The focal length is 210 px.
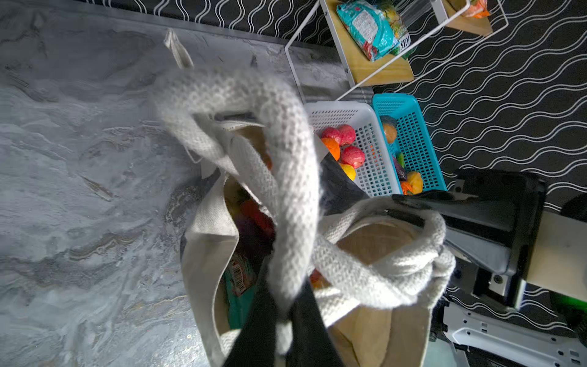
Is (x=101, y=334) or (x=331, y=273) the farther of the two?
(x=101, y=334)

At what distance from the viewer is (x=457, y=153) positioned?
2.078 feet

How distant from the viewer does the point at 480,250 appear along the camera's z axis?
0.492 ft

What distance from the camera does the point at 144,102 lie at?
371 mm

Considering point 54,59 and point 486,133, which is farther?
point 486,133

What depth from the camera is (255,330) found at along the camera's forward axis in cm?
5.8

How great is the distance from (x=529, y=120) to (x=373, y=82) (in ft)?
1.35

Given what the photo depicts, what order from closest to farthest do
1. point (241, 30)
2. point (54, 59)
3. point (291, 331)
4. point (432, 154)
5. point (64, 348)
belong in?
point (291, 331) → point (64, 348) → point (54, 59) → point (241, 30) → point (432, 154)

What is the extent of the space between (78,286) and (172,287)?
0.12 meters

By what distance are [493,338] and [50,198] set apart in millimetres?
757

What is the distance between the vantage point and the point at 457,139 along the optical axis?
62.7 centimetres

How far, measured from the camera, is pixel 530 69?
1.623ft

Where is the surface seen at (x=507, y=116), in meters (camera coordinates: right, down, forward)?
(0.575, -0.137, 0.535)

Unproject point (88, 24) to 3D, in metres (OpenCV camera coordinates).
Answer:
(-0.348, -0.239, 0.354)

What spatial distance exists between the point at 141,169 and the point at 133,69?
17.6 cm

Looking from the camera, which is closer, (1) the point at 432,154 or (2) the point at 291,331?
(2) the point at 291,331

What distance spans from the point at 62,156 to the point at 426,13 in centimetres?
94.5

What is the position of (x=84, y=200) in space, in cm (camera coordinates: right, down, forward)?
(-30.2, 3.9, 30.3)

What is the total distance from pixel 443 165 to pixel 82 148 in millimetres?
893

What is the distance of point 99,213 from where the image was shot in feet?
1.01

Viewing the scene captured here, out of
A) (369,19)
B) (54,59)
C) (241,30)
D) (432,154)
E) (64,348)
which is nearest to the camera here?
(64,348)

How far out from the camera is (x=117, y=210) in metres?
0.32

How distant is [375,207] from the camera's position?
16.5cm
